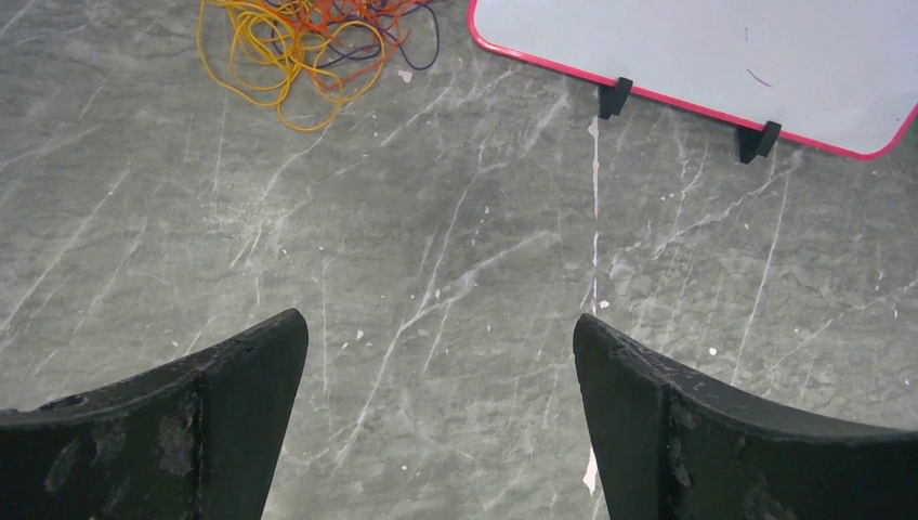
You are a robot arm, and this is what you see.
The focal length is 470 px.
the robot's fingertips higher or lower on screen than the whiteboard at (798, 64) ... lower
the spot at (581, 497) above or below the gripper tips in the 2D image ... below
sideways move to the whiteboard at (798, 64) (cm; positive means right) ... 30.3
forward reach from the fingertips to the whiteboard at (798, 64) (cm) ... 31.5
